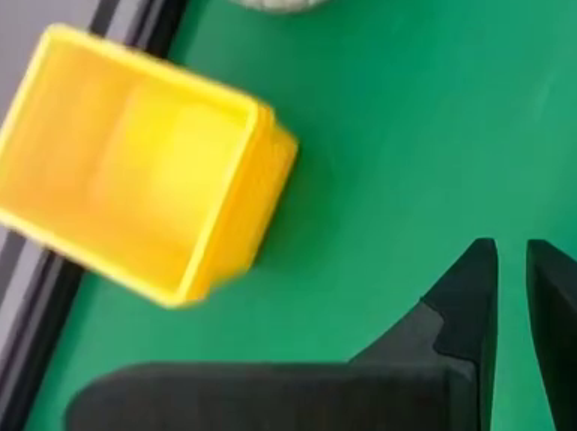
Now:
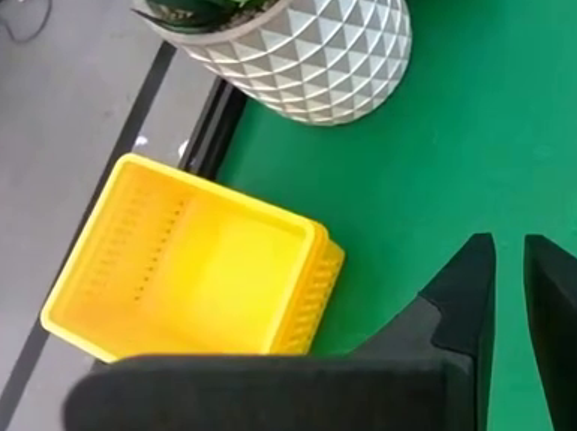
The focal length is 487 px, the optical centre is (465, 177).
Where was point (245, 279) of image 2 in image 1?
[195, 169]
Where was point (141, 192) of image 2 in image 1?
[76, 71]
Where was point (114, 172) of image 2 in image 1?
[41, 46]
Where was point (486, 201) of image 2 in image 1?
[446, 94]
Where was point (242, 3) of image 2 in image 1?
out of view
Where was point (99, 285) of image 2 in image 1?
[36, 168]
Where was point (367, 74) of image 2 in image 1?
out of view
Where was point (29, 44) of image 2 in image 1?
out of view
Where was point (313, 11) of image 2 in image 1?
out of view
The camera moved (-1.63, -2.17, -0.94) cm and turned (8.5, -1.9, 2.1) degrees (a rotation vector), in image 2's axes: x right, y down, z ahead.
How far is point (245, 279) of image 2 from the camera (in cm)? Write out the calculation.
In image 1: (195, 169)
Lens distortion: small
Corrected for the turn = (195, 169) rotated by (-8.5, 1.9, -2.1) degrees = (214, 251)
Shift in x = 214 - 245 = -31 px
Pixels from centre = 214 - 465 = -251 px
Depth = (focal length · move right - pixels from centre · move ahead) / shift = (487 · (-1.63) - (-251) · (-0.94)) / (-31) = (-793.81 - 235.94) / (-31) = -1029.75 / (-31) = 33.2 cm
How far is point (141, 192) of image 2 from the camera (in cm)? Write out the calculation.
In image 1: (76, 71)
Lens distortion: too large to triangulate
Estimated depth ≈ 31.8 cm
